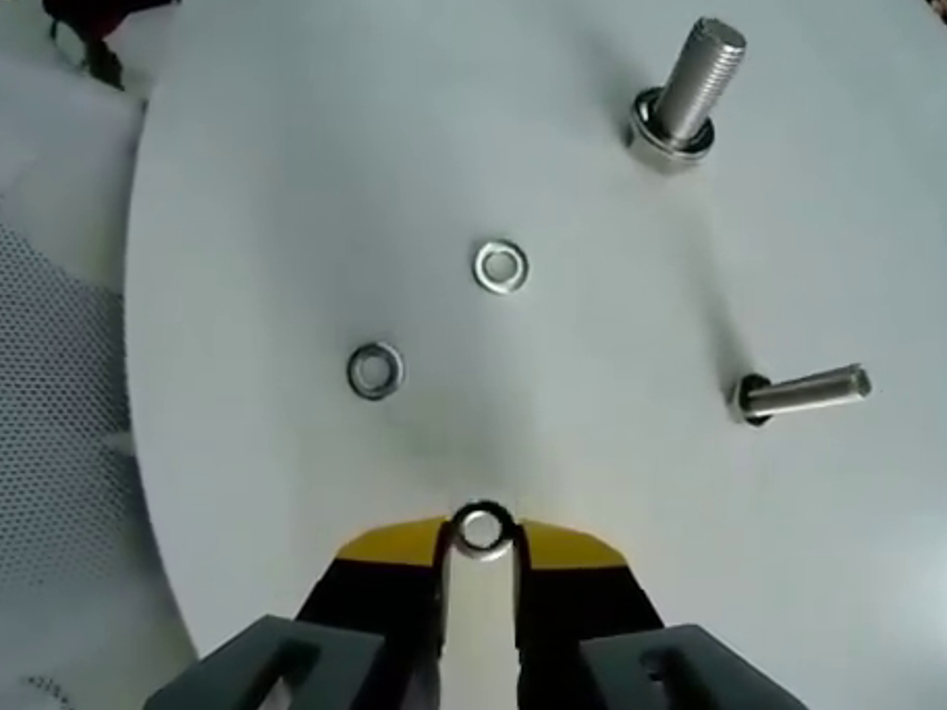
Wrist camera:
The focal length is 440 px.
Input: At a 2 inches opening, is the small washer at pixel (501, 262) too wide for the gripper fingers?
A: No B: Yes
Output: A
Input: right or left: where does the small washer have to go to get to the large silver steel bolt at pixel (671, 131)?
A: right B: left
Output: A
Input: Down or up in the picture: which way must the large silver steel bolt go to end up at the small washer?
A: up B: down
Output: B
